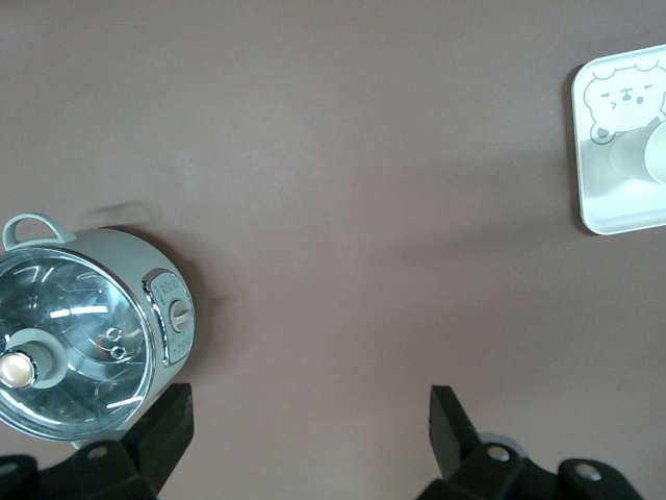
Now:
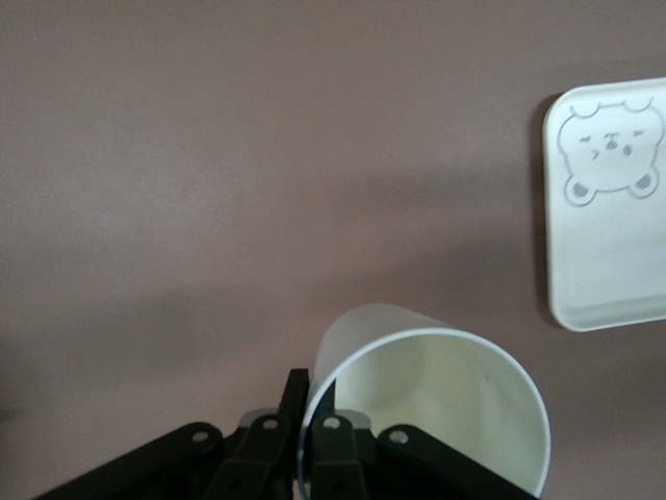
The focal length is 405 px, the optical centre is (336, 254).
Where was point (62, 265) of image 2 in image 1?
[255, 204]
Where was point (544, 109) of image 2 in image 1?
[572, 76]
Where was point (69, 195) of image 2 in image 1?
[258, 160]
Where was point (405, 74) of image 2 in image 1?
[469, 63]
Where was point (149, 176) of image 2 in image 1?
[305, 144]
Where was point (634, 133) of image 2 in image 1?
[644, 87]
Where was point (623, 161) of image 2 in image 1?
[637, 109]
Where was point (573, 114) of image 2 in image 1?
[595, 77]
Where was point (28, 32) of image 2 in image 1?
[235, 63]
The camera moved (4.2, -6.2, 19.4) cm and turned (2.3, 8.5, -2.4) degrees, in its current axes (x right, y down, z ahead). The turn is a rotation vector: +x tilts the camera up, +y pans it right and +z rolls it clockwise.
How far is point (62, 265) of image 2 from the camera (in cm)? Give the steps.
Match in image 1: (255, 204)
Lens distortion: small
Without the rotation = (255, 204) rotated by (-2.3, -8.5, 2.4) degrees = (193, 214)
Shift in x = 193 - 62 = 131 px
Pixels from centre = 193 - 336 = -143 px
Depth = (focal length * move right - pixels from centre * move ahead) / shift = (405 * 4.2 - (-143) * 19.4) / 131 = (1701 - (-2774.2)) / 131 = 4475.2 / 131 = 34.2 cm
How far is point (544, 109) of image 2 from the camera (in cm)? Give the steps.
Match in image 1: (572, 76)
Lens distortion: small
Without the rotation = (572, 76) rotated by (-2.3, -8.5, 2.4) degrees = (501, 115)
Shift in x = 501 - 544 = -43 px
Pixels from centre = 501 - 336 = 165 px
Depth = (focal length * move right - pixels from centre * move ahead) / shift = (405 * 4.2 - 165 * 19.4) / (-43) = (1701 - 3201) / (-43) = -1500 / (-43) = 34.9 cm
